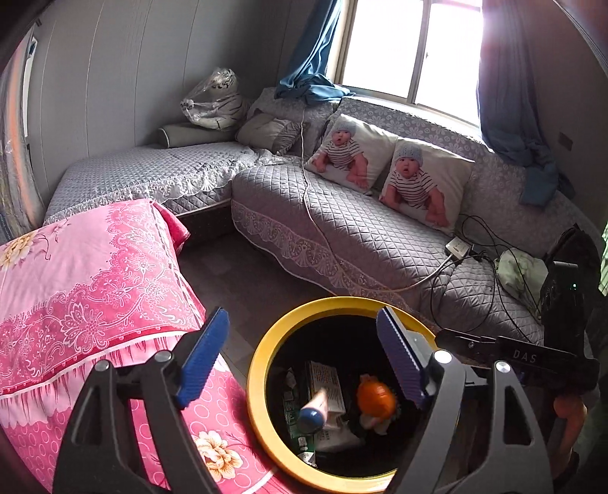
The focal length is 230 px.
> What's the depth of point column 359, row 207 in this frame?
Estimated at 89.8 centimeters.
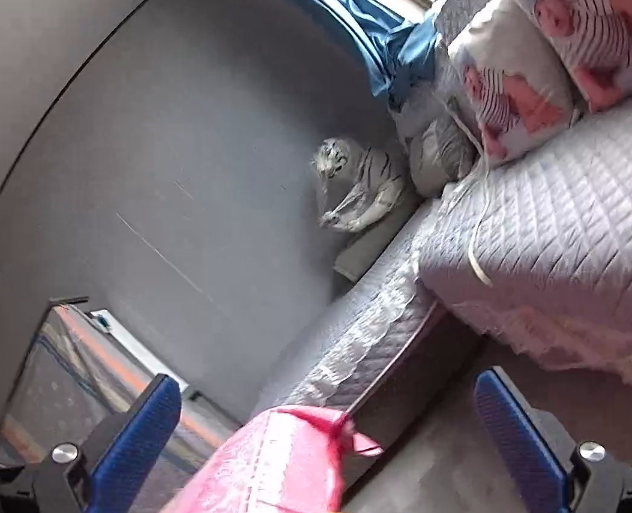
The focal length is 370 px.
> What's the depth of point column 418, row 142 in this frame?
Estimated at 156.3 centimeters.
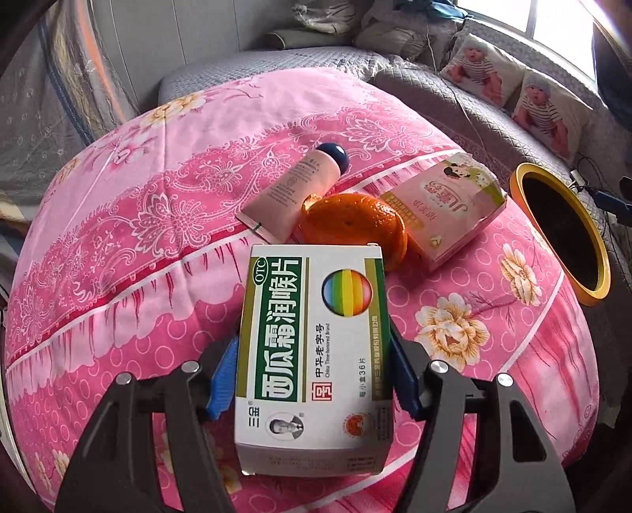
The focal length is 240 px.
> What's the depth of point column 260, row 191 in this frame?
Estimated at 20.1 centimeters.
